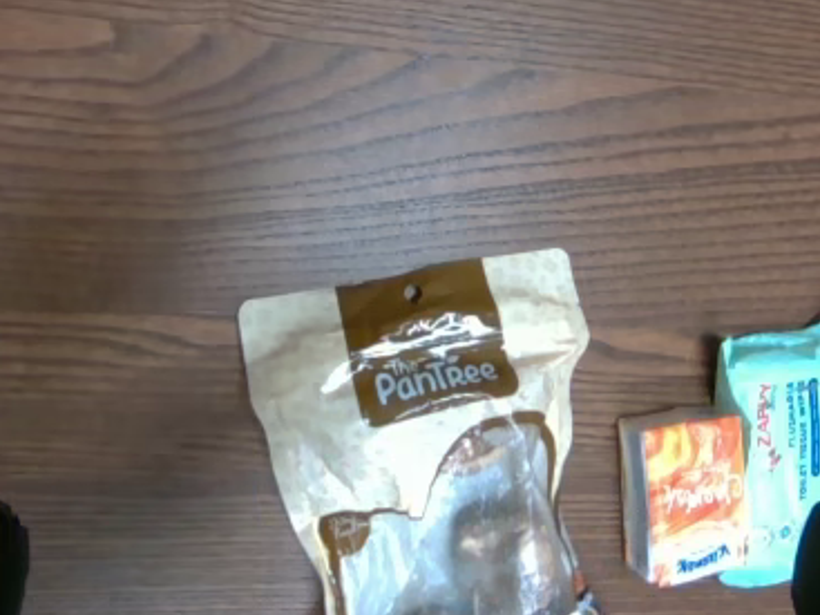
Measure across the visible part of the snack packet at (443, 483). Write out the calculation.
Physical size ≈ 12.8 cm
Edge pixels: (284, 503), (561, 469)
Size in pixels = √((561 − 284)² + (503 − 469)²) = 279 px
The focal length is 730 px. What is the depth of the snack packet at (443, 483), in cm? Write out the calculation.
Distance = focal length × physical size ÷ size in pixels = 730 × 12.8 ÷ 279 = 33.5 cm
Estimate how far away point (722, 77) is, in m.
0.358
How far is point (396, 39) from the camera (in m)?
0.325
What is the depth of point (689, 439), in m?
0.334
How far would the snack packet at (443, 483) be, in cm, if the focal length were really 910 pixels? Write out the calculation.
Distance = focal length × physical size ÷ size in pixels = 910 × 12.8 ÷ 279 = 41.7 cm
